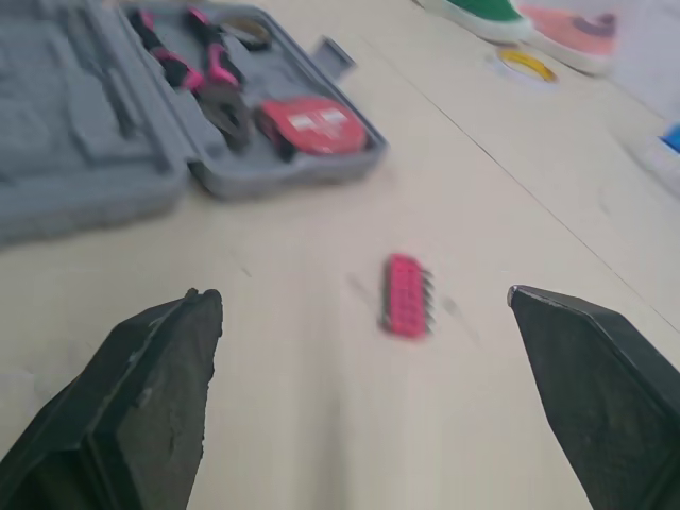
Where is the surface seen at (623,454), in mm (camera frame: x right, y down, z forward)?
(43, 30, 63)

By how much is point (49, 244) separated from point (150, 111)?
0.299 feet

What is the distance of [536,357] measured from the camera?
0.090 meters

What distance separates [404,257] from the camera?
0.734 feet

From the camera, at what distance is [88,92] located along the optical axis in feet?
0.730

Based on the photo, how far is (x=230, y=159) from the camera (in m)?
0.230

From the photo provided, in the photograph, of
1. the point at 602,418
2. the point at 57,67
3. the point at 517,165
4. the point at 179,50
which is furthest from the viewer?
the point at 517,165

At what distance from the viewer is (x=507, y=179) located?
12.78 inches

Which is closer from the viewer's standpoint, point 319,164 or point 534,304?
point 534,304

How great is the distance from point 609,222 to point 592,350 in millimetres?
312

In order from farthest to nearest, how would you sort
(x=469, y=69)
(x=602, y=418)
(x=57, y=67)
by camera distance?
(x=469, y=69)
(x=57, y=67)
(x=602, y=418)

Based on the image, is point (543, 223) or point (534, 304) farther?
point (543, 223)

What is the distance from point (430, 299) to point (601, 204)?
0.223 meters

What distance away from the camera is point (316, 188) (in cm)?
24.8

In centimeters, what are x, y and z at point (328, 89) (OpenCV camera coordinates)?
(-0.9, -11.8, 29.4)

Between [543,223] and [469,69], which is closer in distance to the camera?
[543,223]

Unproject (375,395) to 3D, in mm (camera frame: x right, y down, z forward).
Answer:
(14, 59, 176)

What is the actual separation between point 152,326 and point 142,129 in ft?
0.602

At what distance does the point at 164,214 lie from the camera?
0.662 feet

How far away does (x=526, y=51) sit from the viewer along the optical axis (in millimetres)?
571

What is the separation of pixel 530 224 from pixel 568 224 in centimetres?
3.9

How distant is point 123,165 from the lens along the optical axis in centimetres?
20.6

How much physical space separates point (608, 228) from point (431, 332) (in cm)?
20.9
